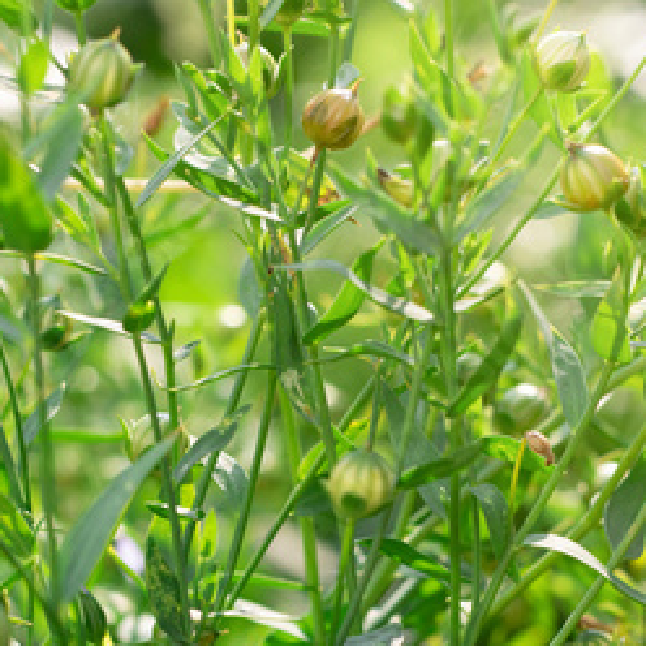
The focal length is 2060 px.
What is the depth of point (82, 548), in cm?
22.8
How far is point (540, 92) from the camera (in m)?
0.273
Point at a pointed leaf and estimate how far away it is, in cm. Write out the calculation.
Pixel: (102, 522)
Edge pixels: (61, 597), (168, 438)
Size in pixels = √((168 - 61)² + (597 - 438)²) = 192 px
Physical size ≈ 2.1 cm
Depth = focal length · physical size / size in pixels = 2060 · 2.1 / 192 = 22.5 cm
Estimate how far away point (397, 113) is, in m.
0.239
